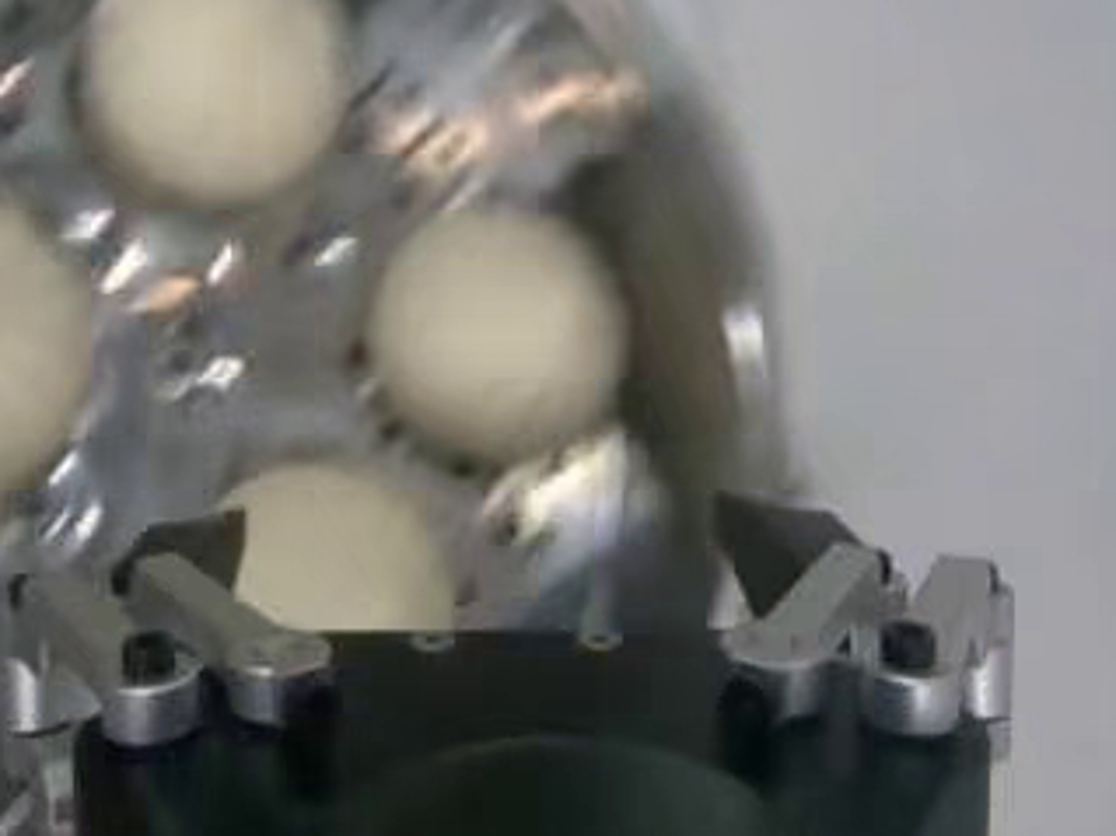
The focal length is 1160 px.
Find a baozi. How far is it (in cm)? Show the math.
Location: (211, 64)
Edges: (82, 68), (348, 68)
Size in pixels = 348 - 82 = 266 px
True size ≈ 7.2 cm
Depth = focal length × true size / size in pixels = 1160 × 7.2 / 266 = 31.4 cm
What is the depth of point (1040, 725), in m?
0.469
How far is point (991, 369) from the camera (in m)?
0.508
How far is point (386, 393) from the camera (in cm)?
32.7
